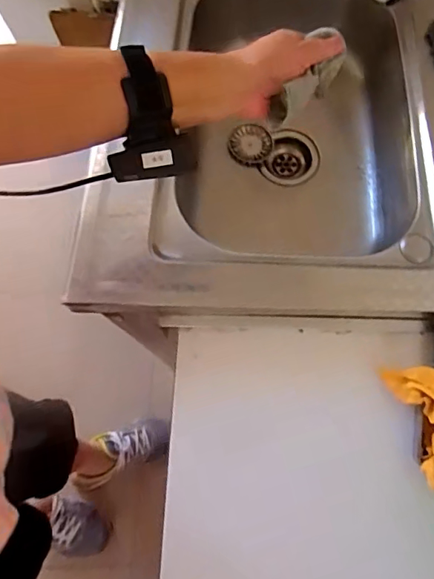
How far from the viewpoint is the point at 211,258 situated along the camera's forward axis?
568 mm

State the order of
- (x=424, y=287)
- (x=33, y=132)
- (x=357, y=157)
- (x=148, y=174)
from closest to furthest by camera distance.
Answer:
(x=33, y=132) → (x=148, y=174) → (x=424, y=287) → (x=357, y=157)

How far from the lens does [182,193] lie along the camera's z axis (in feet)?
2.114

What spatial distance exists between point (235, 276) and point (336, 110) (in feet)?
1.237

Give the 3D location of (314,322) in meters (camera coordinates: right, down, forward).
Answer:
(0.119, 0.033, 0.591)

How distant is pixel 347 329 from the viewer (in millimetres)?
592

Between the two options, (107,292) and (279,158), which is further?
(279,158)

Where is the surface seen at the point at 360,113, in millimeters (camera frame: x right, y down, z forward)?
(235, -290, 734)

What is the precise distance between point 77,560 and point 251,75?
1143 mm

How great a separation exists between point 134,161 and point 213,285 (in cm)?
20.0

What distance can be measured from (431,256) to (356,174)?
244 mm

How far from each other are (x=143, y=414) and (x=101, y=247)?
2.335ft

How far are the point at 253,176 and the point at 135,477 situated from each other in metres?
0.784

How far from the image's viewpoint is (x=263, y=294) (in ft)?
1.813

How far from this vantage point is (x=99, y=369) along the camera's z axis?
122.8 centimetres

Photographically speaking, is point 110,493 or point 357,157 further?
point 110,493

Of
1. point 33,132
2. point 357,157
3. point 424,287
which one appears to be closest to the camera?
point 33,132

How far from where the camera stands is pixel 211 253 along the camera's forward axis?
1.868ft

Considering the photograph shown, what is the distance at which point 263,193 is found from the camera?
77.7 centimetres

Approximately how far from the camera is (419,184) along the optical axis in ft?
1.959

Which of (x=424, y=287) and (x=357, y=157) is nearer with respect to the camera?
(x=424, y=287)

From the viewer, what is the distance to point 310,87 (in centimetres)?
41.1

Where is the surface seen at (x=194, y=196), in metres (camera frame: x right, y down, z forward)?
(-0.029, -0.132, 0.655)
